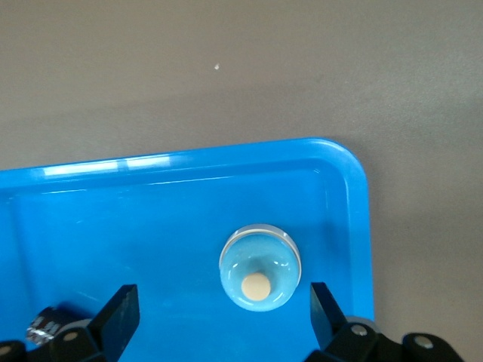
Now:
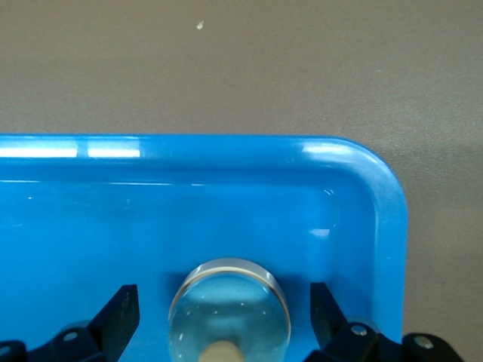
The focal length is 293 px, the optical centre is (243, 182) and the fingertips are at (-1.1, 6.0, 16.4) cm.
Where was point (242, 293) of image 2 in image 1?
[265, 243]
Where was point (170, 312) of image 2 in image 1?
[220, 262]
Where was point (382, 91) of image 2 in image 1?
[350, 96]
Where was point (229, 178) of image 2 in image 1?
[247, 170]
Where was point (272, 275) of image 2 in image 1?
[283, 231]
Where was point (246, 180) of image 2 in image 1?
[259, 170]
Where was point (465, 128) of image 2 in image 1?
[413, 115]
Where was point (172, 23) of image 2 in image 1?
[197, 67]
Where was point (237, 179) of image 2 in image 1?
[252, 170]
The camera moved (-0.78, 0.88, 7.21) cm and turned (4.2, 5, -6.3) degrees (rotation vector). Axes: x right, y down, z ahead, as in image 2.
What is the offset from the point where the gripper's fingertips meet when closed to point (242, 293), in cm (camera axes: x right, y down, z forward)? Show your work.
In image 1: (265, 243)
Lens distortion: small
Without the rotation = (265, 243) rotated by (-4.2, -5, 6.3) degrees = (231, 266)
Shift in y = 266 - 293 = -27 px
Pixels from centre = 266 - 182 = 84 px
Depth = (focal length × move down - pixels from centre × move ahead) / shift = (293 × 0.88 - 84 × 7.21) / (-27) = (257.84 - 605.64) / (-27) = -347.8 / (-27) = 12.9 cm
Right of the camera = (x - centre x) × depth / focal length = (242 - 243) × 12.9 / 293 = 0.0 cm
Down from the camera = (y - centre y) × depth / focal length = (293 - 182) × 12.9 / 293 = 4.9 cm
Offset = (right, down, depth) - fingertips = (0.0, 4.9, 12.9) - (-1.1, 6.0, 16.4) = (1.1, -1.1, -3.5) cm
If I closed now, would that point be between the fingertips? maybe
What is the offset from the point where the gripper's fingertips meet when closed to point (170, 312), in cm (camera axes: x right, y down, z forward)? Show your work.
In image 1: (220, 262)
Lens distortion: small
Without the rotation = (220, 262) rotated by (-4.2, -5, 6.3) degrees = (183, 282)
Shift in y = 282 - 312 = -30 px
Pixels from centre = 282 - 182 = 100 px
Depth = (focal length × move down - pixels from centre × move ahead) / shift = (293 × 0.88 - 100 × 7.21) / (-30) = (257.84 - 721) / (-30) = -463.16 / (-30) = 15.4 cm
Right of the camera = (x - centre x) × depth / focal length = (170 - 243) × 15.4 / 293 = -3.8 cm
Down from the camera = (y - centre y) × depth / focal length = (312 - 182) × 15.4 / 293 = 6.8 cm
Offset = (right, down, depth) - fingertips = (-3.8, 6.8, 15.4) - (-1.1, 6.0, 16.4) = (-2.7, 0.8, -1.0) cm
If I closed now, would that point be between the fingertips? maybe
